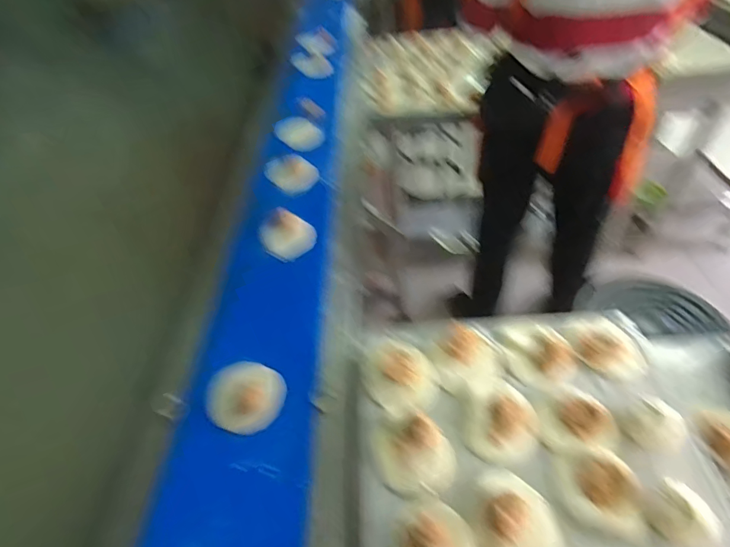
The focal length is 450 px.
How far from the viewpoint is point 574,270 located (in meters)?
1.570

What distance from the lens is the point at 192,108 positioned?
1291 mm

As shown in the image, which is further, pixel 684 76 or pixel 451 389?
pixel 684 76

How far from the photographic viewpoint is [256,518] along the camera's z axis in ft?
1.823

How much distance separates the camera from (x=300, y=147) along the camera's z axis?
1.102 m

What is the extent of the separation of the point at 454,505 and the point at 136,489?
0.473m

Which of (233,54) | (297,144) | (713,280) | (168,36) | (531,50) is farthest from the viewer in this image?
(713,280)

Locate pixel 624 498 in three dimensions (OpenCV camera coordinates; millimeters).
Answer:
(285, 247, 493)

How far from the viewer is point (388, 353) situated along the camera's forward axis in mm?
608

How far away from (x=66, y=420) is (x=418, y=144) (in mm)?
2200

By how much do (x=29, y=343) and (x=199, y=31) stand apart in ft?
3.950

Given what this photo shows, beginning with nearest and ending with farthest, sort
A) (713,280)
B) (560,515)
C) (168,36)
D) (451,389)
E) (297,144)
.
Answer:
1. (560,515)
2. (451,389)
3. (297,144)
4. (168,36)
5. (713,280)

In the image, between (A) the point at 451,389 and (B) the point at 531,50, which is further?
(B) the point at 531,50

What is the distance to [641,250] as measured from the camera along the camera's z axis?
6.115 feet

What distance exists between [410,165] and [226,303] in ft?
5.119

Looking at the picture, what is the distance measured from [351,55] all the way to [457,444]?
134.4cm

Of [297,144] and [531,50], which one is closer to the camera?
[531,50]

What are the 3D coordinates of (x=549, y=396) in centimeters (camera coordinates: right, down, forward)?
(24.1, 16.1, 58.7)

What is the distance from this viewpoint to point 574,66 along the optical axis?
92.0 centimetres

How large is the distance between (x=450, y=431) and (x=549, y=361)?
171 mm

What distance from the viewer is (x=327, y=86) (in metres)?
1.385

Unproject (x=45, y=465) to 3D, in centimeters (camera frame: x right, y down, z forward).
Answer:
(-39.7, 23.9, 55.8)

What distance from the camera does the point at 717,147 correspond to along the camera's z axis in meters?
1.851
